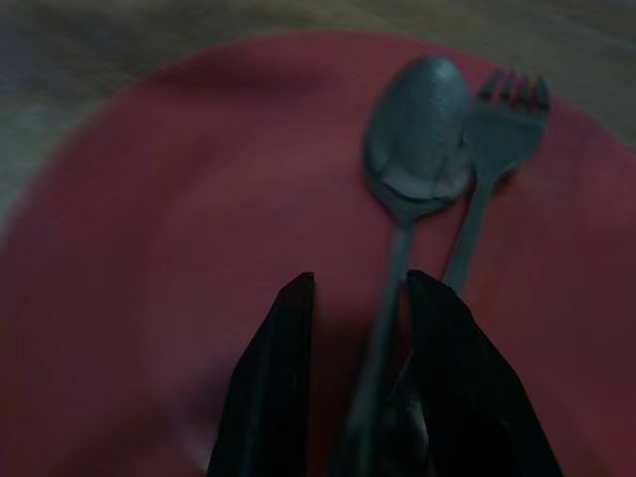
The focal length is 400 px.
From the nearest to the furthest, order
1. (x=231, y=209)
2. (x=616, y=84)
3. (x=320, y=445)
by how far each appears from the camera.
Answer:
(x=320, y=445) < (x=231, y=209) < (x=616, y=84)

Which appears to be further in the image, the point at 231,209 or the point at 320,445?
the point at 231,209

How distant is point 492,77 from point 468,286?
0.082 m

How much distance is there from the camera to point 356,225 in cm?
11.8

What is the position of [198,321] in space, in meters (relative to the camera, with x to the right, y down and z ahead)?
(-0.030, 0.022, 0.101)

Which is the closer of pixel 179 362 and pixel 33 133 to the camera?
pixel 179 362

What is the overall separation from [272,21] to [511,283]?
0.157 metres

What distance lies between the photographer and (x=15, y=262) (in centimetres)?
10.8

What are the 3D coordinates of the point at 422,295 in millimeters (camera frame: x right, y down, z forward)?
(23, 14, 87)

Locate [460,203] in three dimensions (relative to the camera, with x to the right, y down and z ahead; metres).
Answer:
(0.043, -0.009, 0.120)

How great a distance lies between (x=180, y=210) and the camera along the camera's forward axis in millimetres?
118

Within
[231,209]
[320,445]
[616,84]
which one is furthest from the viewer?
[616,84]

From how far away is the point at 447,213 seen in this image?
119 mm

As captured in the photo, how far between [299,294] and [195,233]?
4.1cm

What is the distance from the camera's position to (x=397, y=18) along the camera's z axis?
19.5 centimetres

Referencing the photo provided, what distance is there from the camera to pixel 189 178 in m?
0.132

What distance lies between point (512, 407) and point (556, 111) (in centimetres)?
11.9

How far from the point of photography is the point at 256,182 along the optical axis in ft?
0.408

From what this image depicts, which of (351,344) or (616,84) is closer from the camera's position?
(351,344)

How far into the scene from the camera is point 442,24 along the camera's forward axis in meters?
0.195

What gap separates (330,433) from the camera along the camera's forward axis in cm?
8.6

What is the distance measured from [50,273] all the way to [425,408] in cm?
9.5

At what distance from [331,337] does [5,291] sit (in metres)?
0.086
